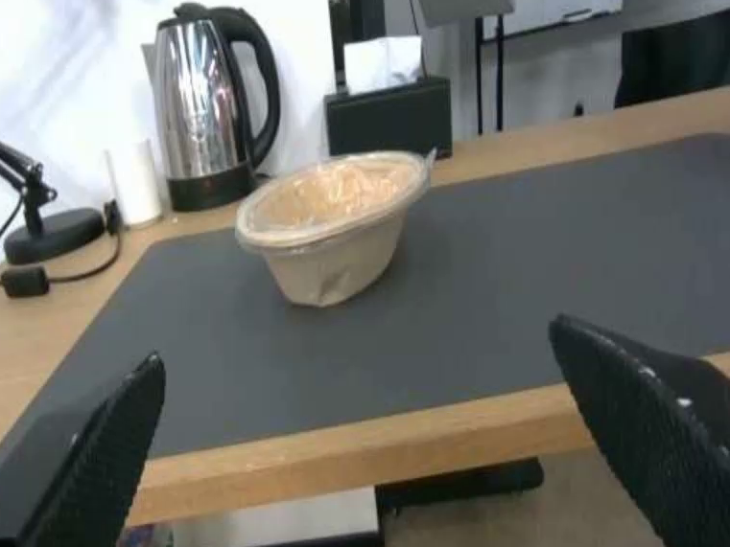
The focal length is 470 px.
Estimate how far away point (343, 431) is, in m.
0.247
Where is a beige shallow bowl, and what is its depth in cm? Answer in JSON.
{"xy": [311, 236], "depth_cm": 31.9}
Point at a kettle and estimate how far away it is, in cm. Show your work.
Location: (211, 151)
Edges: (155, 112), (278, 94)
Size in the image = √((278 - 155)² + (112 - 94)²) = 124 px
Actual size ≈ 20.0 cm
Depth = focal length · actual size / size in the image = 470 · 20.0 / 124 = 75.8 cm
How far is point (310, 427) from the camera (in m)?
0.255
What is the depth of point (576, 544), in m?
1.157
